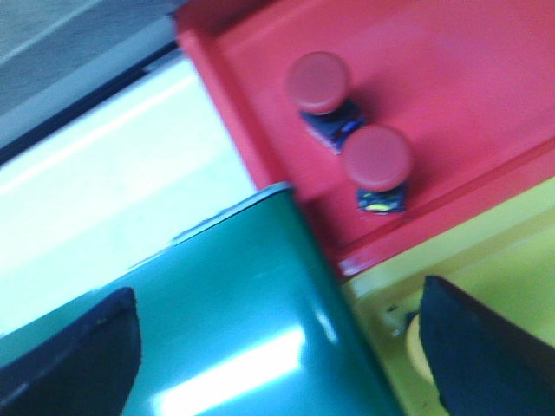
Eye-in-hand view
How far ahead along the tool axis is the red button near (376, 155) from the TCP (millimeters)? Answer in JSON.
Answer:
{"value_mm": 124}
TCP to the red tray near (457, 74), side/vertical/depth components (millimeters)? Answer in JSON. Positive means left and down and forward.
Answer:
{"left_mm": -124, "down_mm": -46, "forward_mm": 217}
Does the hand have to go higher or lower in its camera image to point at the red button near (376, 155)? Answer in JSON.
Answer:
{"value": "up"}
How far left or right of the fingertips is the red button near (376, 155) (millimeters)? Answer in JSON. Use signs: + is left.
Answer:
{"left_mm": -50}
